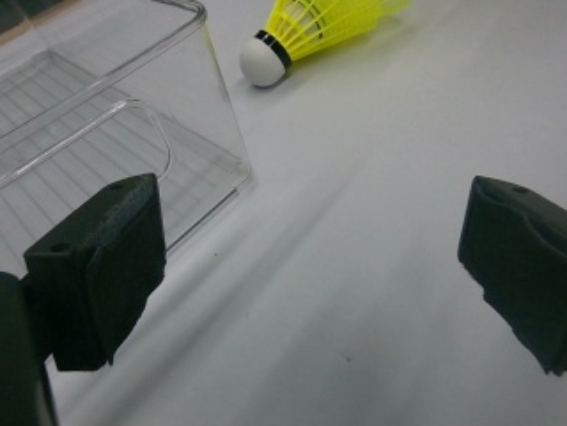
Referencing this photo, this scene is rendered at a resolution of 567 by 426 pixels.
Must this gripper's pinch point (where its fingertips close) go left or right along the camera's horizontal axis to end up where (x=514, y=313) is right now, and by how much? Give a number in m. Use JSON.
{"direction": "right", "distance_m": 0.038}

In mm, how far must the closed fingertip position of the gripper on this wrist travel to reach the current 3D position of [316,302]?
41

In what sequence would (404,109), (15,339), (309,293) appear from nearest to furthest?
(15,339) < (309,293) < (404,109)

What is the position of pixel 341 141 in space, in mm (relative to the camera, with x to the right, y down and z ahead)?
(28, -35, 190)

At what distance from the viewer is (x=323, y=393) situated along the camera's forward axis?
12.0cm

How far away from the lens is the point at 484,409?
4.32 inches

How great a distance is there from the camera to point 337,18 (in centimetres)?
21.8

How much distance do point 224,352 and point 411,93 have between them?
0.520 feet

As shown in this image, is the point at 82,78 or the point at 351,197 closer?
the point at 351,197

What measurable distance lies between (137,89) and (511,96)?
17.3cm

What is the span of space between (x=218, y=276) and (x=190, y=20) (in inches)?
3.61

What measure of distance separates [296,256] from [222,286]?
31 millimetres

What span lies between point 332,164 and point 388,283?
6.6 centimetres

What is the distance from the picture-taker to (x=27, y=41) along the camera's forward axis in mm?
343

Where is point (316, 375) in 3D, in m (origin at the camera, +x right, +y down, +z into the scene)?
(0.011, 0.052, 0.124)

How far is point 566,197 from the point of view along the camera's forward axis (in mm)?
148

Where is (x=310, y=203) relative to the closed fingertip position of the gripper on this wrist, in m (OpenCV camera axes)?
(0.001, -0.006, 0.057)

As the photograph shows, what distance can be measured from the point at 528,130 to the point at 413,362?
0.398 feet

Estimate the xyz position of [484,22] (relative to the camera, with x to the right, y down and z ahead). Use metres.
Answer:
(0.123, -0.116, 0.231)

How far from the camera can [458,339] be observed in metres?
0.123

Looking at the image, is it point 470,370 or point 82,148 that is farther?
point 82,148

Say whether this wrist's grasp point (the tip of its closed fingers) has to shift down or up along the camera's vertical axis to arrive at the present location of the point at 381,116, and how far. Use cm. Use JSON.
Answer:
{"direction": "up", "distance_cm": 5.1}

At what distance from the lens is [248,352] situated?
13.3 cm

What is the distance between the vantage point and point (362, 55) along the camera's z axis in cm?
23.2

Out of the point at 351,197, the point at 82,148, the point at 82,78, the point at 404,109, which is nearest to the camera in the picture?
the point at 351,197

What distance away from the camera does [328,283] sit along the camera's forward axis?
0.471 feet

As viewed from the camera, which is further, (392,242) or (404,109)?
(404,109)
